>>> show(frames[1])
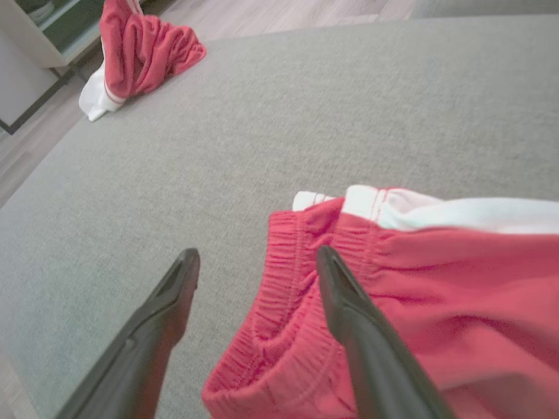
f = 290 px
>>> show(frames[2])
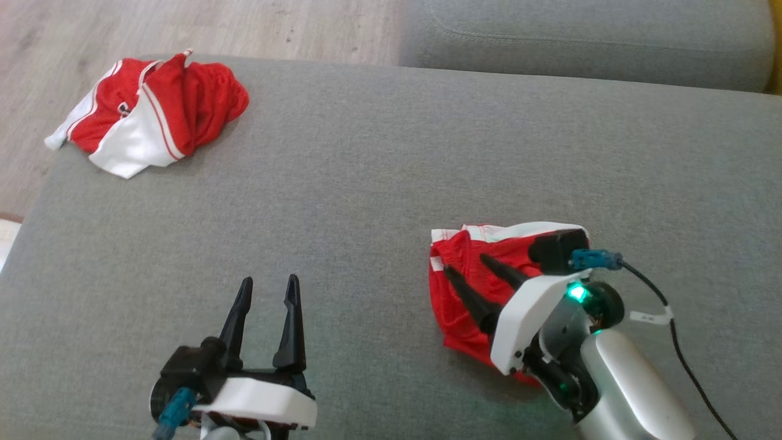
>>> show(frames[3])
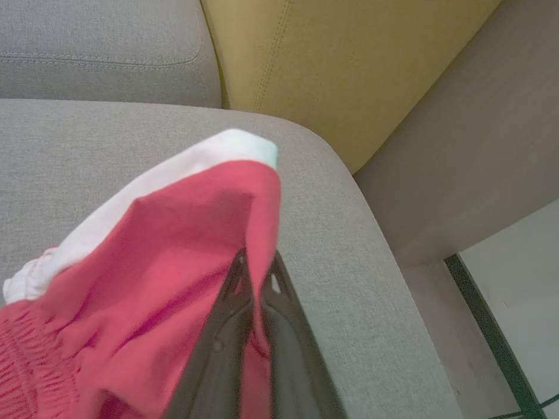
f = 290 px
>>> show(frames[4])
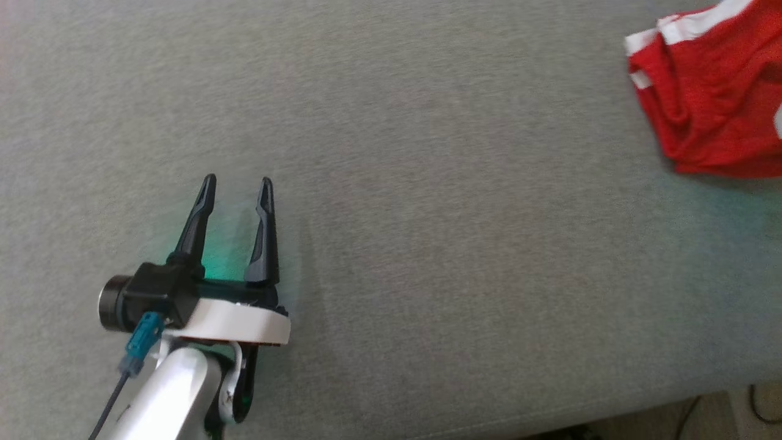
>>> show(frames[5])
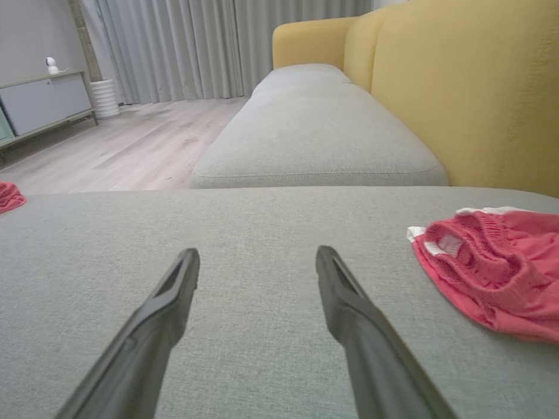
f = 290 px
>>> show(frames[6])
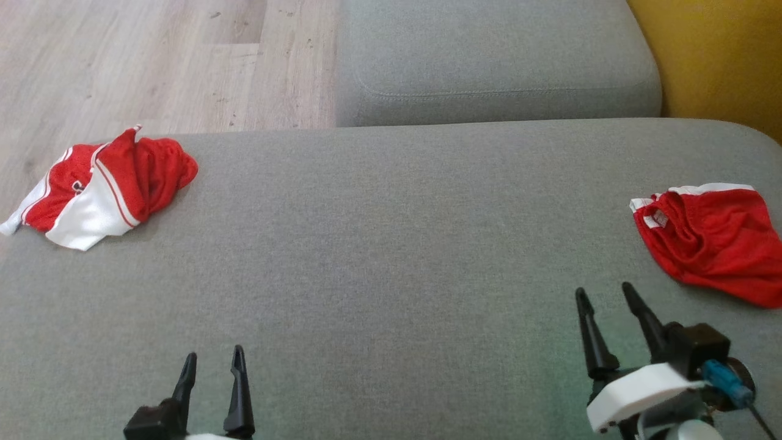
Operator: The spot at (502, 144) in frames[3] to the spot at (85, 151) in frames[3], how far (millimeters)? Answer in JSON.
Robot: {"answer_mm": 515}
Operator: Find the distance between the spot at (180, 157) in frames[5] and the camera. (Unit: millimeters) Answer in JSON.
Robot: {"answer_mm": 1816}
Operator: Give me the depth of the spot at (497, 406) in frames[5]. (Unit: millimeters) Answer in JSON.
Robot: {"answer_mm": 172}
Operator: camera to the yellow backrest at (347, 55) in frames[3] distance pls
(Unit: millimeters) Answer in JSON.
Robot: {"answer_mm": 387}
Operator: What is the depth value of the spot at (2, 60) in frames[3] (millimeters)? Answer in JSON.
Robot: {"answer_mm": 302}
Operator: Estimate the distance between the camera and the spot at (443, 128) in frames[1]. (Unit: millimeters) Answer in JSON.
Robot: {"answer_mm": 193}
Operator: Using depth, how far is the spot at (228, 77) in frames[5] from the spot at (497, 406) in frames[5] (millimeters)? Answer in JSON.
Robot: {"answer_mm": 3912}
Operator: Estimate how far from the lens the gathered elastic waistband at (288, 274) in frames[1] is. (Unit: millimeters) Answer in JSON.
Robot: {"answer_mm": 133}
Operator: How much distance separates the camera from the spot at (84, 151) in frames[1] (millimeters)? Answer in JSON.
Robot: {"answer_mm": 360}
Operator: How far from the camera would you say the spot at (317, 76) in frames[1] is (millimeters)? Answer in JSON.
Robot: {"answer_mm": 276}
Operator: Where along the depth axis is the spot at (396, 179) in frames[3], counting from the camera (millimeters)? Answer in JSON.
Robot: {"answer_mm": 603}
